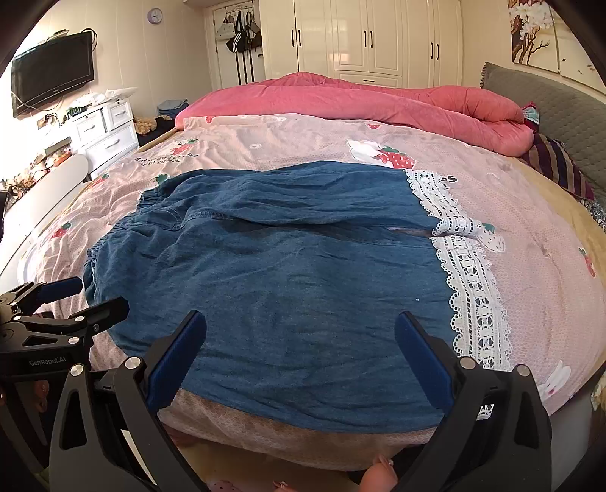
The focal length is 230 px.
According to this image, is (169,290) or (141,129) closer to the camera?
(169,290)

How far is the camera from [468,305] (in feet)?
0.541

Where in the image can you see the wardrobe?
(364,38)

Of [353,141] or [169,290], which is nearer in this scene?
[169,290]

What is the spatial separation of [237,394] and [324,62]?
290.2 centimetres

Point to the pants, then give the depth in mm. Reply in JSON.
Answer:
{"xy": [288, 288], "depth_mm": 202}

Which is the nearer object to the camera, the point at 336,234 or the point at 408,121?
the point at 336,234

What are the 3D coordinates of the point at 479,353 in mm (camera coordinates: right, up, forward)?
(152, -89, 139)

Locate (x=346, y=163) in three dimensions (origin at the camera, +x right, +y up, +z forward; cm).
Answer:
(8.2, 15.3, 38.9)

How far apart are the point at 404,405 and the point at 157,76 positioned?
2.930m

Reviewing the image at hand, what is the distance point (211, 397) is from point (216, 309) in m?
0.078

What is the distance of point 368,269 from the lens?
0.211 meters

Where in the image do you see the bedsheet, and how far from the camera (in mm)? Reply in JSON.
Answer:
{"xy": [303, 144], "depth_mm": 507}

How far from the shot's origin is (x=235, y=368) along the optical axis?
0.158 meters

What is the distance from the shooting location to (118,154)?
114.8cm

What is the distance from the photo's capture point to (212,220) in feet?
0.825

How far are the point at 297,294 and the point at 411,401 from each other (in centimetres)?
13.1

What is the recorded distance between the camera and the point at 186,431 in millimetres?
155

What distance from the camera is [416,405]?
129 millimetres

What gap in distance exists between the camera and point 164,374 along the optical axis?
2.44 inches
